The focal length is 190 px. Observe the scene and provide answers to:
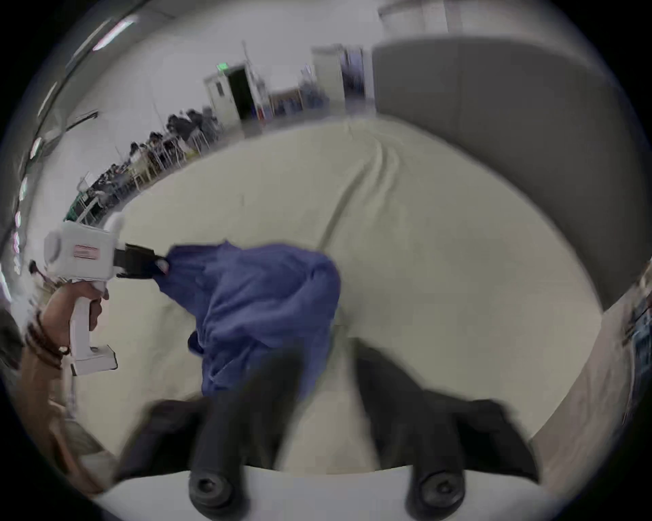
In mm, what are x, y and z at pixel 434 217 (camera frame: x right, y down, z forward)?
(196, -79, 310)

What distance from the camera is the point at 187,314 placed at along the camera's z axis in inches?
10.62

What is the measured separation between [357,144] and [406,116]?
50.0cm

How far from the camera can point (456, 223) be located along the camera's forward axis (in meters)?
0.29

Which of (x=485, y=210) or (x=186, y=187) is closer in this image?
(x=485, y=210)

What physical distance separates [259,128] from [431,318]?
4.18 meters

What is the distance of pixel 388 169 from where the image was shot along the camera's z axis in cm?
42.0

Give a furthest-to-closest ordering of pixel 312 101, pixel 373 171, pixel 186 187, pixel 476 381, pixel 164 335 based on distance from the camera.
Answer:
1. pixel 312 101
2. pixel 186 187
3. pixel 373 171
4. pixel 164 335
5. pixel 476 381

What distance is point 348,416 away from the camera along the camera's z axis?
0.548ft

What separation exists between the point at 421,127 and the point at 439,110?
165 millimetres

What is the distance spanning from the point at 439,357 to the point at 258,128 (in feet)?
13.80

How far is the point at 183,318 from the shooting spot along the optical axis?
10.52 inches

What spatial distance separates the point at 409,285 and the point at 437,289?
0.137ft

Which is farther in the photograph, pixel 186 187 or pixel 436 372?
pixel 186 187

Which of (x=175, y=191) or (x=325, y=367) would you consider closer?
(x=325, y=367)

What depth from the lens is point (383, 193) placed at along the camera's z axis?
36.4cm

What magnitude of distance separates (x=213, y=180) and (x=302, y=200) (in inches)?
15.78

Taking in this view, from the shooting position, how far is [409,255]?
27.2 cm

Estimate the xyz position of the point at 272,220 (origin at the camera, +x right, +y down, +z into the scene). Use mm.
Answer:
(-104, -79, 363)

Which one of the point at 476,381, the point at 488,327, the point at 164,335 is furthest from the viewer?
the point at 164,335

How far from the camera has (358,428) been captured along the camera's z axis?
0.16 m

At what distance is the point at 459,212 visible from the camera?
1.014 feet

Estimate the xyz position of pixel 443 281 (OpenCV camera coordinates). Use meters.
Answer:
(0.165, 0.029, 0.239)
